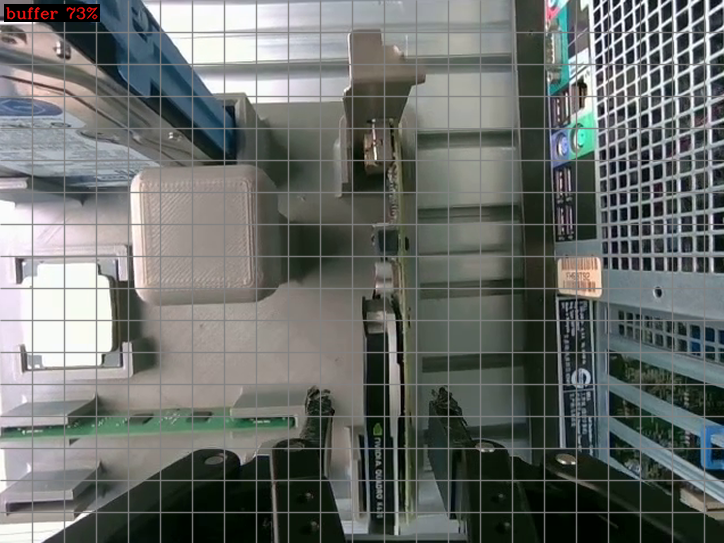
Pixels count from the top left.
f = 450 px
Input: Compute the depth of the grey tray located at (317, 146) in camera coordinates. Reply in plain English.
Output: Along the camera's viewing axis, the grey tray located at (317, 146) is 23.1 centimeters out.
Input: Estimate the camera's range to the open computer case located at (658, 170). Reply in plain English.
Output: Looking through the camera, the open computer case located at (658, 170) is about 15.1 centimeters away.
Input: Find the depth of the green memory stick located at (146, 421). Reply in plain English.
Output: The distance between the lens and the green memory stick located at (146, 421) is 21.3 centimeters.
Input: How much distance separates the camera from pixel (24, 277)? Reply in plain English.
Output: Measured from the camera, pixel (24, 277) is 21.4 centimeters away.
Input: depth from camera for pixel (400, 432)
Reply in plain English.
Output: By my estimate, pixel (400, 432) is 16.0 centimeters from the camera.
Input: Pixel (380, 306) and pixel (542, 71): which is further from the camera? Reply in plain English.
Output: Of the pair pixel (380, 306) and pixel (542, 71), the one farther out is pixel (542, 71).
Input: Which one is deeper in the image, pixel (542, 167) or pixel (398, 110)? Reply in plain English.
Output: Of the two, pixel (398, 110) and pixel (542, 167), the farther is pixel (542, 167).
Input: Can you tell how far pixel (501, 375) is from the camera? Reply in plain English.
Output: Relative to the camera, pixel (501, 375) sits at a depth of 24.1 centimeters.
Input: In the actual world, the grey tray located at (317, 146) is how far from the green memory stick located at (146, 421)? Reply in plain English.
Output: The estimated distance from the green memory stick located at (146, 421) to the grey tray located at (317, 146) is 16.0 centimeters.
